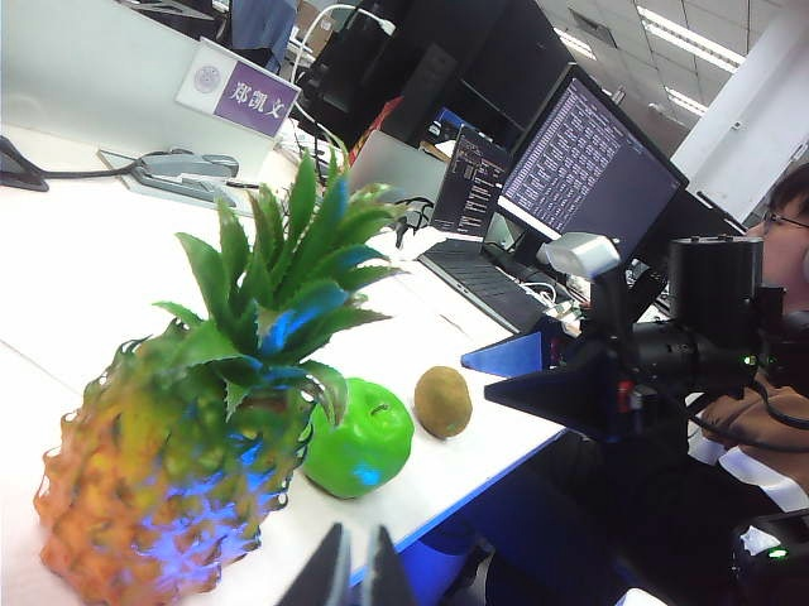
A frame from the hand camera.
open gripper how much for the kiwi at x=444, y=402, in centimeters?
Best guess: 5.7 centimeters.

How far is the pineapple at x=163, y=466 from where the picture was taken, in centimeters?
Depth: 21.3 centimeters.

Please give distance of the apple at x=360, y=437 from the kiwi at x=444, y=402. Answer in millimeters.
Around 168 millimeters.

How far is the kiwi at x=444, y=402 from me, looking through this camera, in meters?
0.537 meters or so.

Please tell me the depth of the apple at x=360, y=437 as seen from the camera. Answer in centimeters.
About 38.1 centimeters from the camera.

